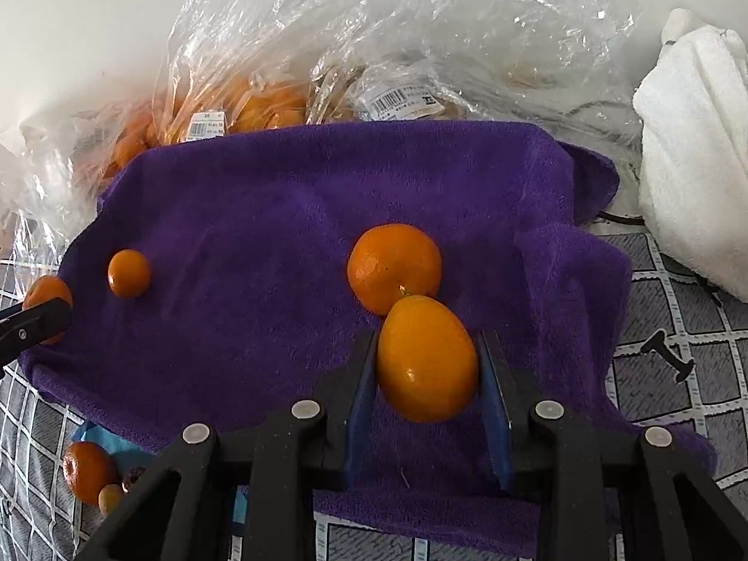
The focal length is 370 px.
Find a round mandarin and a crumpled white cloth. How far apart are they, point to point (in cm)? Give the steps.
Round mandarin: pixel (394, 268), depth ≈ 15.4 cm
Crumpled white cloth: pixel (723, 175), depth ≈ 14.0 cm
Gap across the image ≈ 17.2 cm
Depth gap = 15.4 - 14.0 = 1.4 cm
Distance = √(gap across the image² + depth gap²) = √(17.2² + 1.4²) = 17.3 cm
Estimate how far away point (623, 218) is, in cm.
20.4
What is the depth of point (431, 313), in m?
0.115
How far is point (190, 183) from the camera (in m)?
0.241
